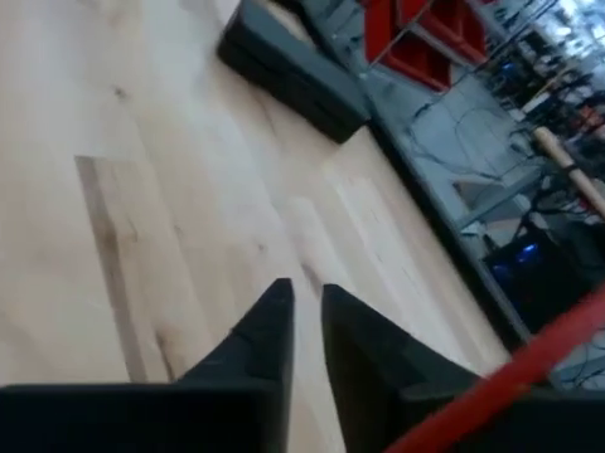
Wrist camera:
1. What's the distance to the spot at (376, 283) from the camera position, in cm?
approximately 32.1 cm
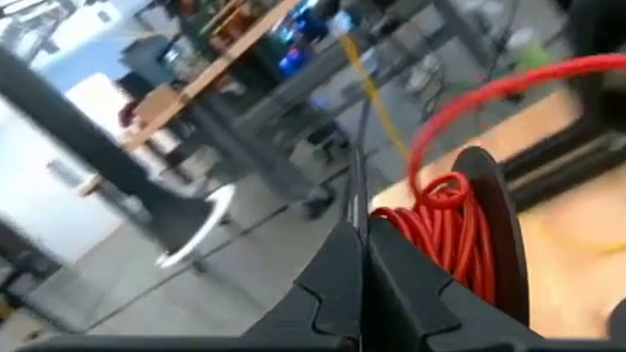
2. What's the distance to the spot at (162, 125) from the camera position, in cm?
approximately 257.7 cm
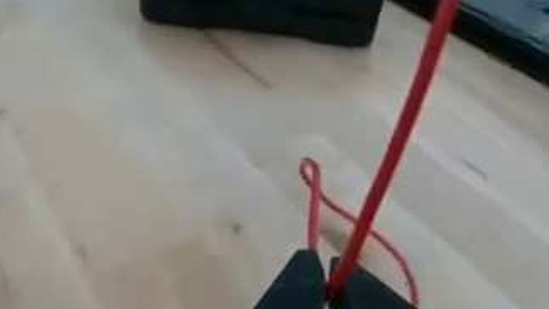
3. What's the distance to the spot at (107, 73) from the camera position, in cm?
approximately 29.9 cm
